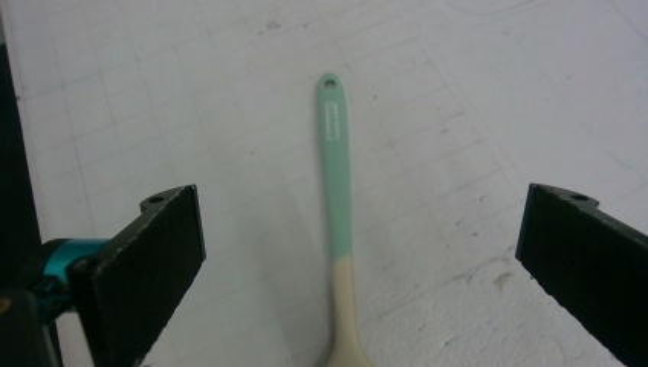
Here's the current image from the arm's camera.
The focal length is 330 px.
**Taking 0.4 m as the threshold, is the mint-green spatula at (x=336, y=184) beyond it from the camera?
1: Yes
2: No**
2

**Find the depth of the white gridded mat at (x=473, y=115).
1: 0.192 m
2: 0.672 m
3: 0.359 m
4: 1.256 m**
1

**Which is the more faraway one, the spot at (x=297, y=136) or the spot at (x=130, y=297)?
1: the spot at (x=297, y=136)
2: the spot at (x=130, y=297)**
1

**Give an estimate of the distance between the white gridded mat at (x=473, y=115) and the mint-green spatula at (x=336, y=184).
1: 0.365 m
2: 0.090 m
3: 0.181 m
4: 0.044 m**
2

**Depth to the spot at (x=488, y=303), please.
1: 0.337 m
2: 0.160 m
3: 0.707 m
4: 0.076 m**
2

